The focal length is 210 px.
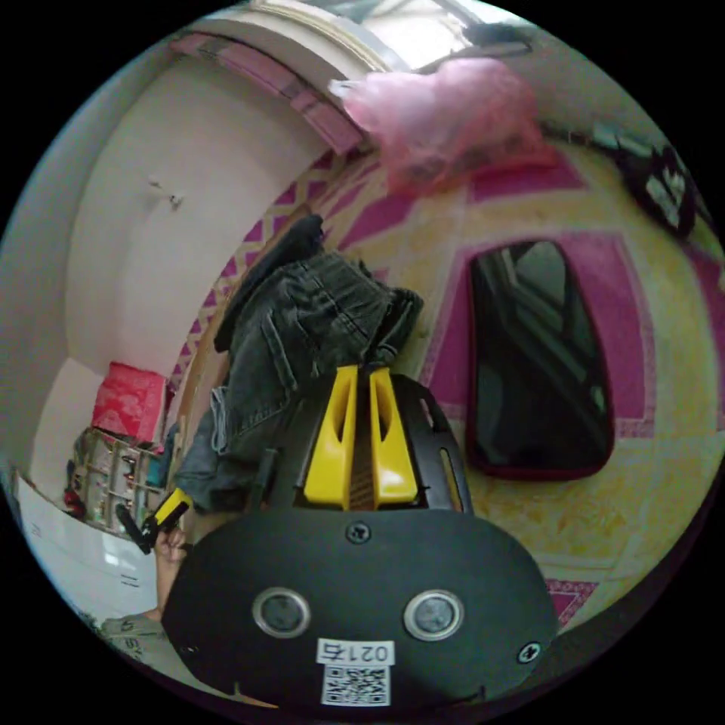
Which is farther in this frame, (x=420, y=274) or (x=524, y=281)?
(x=420, y=274)

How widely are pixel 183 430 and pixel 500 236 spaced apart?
143.0 centimetres

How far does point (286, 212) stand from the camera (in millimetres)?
1507

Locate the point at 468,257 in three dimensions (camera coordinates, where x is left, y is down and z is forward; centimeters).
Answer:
(-14.2, -15.2, 25.4)

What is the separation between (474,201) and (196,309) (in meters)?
2.575

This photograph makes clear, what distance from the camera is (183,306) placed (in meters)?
1.762

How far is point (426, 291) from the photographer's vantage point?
28.3cm

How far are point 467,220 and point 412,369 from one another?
272 millimetres

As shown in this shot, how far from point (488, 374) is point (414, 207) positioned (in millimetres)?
421

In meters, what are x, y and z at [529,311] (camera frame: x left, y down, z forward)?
(-0.158, -0.054, 0.166)

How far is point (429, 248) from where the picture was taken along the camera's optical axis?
1.024 ft

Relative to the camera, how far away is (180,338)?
6.501ft

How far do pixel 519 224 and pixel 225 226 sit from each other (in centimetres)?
219.1

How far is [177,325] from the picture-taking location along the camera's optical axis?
1863 mm

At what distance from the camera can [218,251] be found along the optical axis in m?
1.548

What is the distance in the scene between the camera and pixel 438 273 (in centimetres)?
28.0

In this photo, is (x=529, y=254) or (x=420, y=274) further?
(x=420, y=274)

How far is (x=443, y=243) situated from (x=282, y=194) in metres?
1.894

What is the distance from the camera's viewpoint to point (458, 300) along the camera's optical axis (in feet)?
0.795

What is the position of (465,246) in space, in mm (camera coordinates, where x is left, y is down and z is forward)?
(-146, -178, 265)
